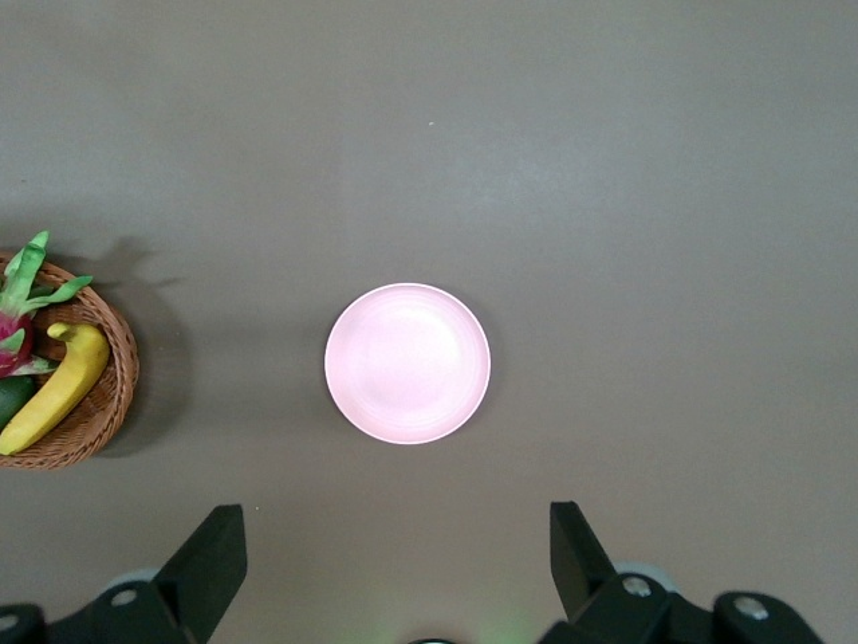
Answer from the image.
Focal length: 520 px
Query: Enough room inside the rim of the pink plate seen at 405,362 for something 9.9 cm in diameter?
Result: yes
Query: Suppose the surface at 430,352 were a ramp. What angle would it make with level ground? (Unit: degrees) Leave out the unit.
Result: 1
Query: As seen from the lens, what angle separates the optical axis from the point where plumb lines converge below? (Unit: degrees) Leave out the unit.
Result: 9
